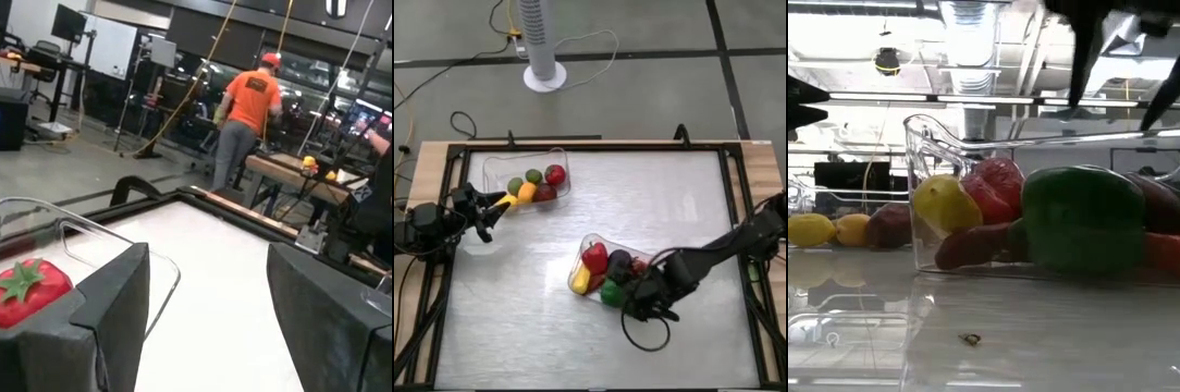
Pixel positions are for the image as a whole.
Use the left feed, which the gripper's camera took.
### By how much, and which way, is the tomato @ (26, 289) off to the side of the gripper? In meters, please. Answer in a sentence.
The sideways correction needed to align the end effector with the tomato @ (26, 289) is 0.129 meters left.

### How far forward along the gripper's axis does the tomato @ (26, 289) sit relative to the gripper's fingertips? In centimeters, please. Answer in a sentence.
The gripper's remaining advance to be level with the tomato @ (26, 289) is 13.9 centimeters.

